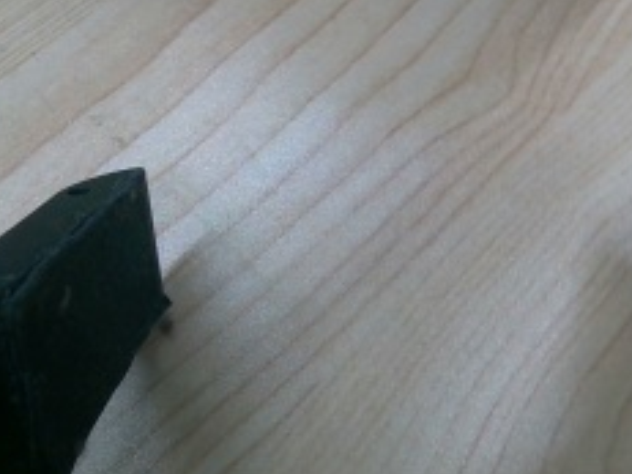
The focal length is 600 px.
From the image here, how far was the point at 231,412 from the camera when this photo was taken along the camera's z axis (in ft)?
0.313

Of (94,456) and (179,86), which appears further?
(179,86)

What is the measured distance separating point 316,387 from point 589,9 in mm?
95

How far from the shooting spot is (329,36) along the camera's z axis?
0.121 metres

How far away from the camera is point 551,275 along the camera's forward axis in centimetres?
9.9

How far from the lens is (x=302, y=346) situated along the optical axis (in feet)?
0.322

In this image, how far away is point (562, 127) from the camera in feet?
0.358

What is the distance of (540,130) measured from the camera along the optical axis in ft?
0.358

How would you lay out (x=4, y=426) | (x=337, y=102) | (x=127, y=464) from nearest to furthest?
(x=4, y=426) < (x=127, y=464) < (x=337, y=102)

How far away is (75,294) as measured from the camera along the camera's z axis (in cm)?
7.2

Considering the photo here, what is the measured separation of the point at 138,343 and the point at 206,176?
0.036m

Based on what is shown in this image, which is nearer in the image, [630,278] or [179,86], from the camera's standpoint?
[630,278]

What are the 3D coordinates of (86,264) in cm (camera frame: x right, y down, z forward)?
(-2.8, 0.3, 7.5)

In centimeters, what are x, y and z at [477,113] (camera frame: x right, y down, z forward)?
(3.1, -2.4, 11.2)

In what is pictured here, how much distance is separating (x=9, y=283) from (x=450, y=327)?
64mm

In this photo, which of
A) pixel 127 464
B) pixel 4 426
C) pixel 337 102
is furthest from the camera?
pixel 337 102

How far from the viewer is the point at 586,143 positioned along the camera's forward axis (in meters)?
0.108

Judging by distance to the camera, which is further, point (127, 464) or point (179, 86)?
point (179, 86)

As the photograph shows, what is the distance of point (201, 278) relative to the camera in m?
0.104

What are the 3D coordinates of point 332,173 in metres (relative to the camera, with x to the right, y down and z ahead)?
(0.003, -0.012, 0.109)

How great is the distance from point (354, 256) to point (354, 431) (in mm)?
29

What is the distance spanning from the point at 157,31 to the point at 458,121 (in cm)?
6.4
